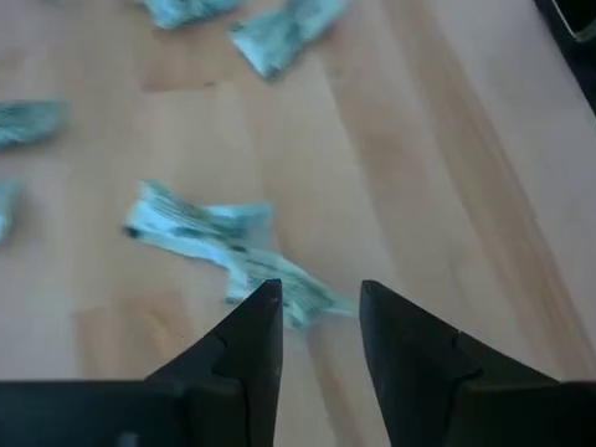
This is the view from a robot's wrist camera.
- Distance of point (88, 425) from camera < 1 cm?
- No.
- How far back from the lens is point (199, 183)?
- 17.5 cm.
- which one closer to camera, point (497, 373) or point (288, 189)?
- Point (497, 373).
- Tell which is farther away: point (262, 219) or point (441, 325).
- Point (262, 219).
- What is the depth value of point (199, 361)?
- 6.3 cm.
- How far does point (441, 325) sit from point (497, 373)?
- 1.8 cm.
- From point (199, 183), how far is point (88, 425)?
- 14.6 cm.
